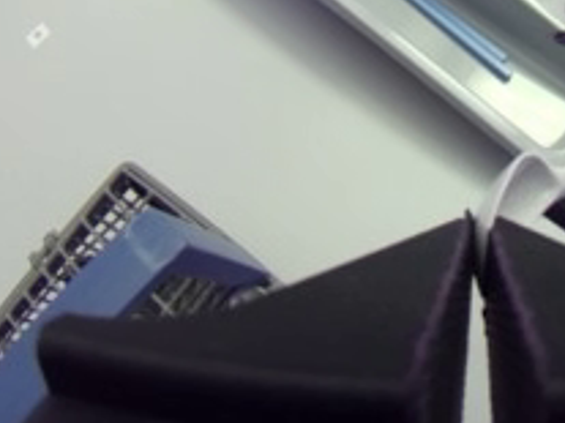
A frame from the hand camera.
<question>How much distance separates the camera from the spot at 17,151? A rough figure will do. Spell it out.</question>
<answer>four hundred twenty-four millimetres</answer>
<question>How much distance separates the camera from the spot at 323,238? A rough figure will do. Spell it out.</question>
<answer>three hundred seventy-four millimetres</answer>
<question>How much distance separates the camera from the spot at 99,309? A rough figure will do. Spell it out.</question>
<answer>one hundred sixty millimetres</answer>
